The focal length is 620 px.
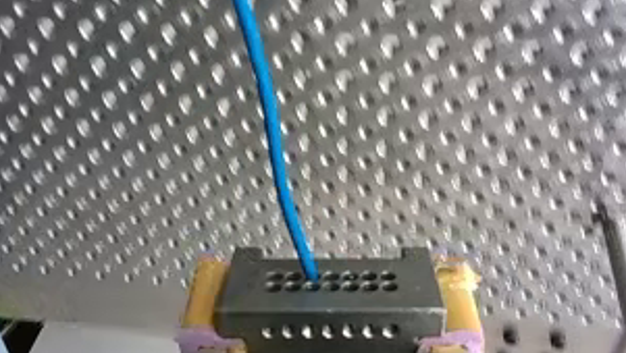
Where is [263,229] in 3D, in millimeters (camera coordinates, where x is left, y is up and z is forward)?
(30, -32, 371)

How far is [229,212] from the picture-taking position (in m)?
0.363

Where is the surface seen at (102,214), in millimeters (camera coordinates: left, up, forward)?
(127, -23, 383)

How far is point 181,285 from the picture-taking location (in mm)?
420

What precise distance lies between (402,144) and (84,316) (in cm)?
29.1

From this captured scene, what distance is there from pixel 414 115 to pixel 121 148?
158 mm

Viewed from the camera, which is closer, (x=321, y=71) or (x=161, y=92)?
(x=321, y=71)

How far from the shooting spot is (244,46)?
285 mm

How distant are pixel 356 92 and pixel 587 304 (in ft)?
0.656

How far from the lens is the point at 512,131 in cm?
29.4

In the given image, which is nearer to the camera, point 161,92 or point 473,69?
point 473,69

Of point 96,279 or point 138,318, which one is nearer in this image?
point 96,279

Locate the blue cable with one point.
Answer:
(267,106)

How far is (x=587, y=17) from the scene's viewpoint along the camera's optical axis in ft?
0.823

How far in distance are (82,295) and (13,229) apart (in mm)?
72

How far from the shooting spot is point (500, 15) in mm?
256

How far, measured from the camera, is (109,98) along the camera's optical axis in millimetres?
321

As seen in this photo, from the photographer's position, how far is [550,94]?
10.90 inches
